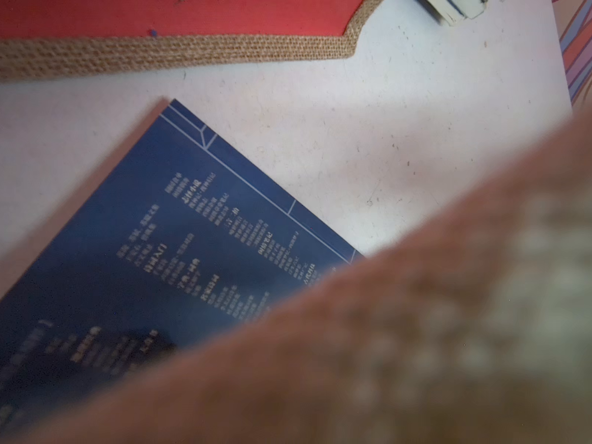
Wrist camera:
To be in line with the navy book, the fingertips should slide 5 cm to the left.
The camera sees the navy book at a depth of 11 cm.
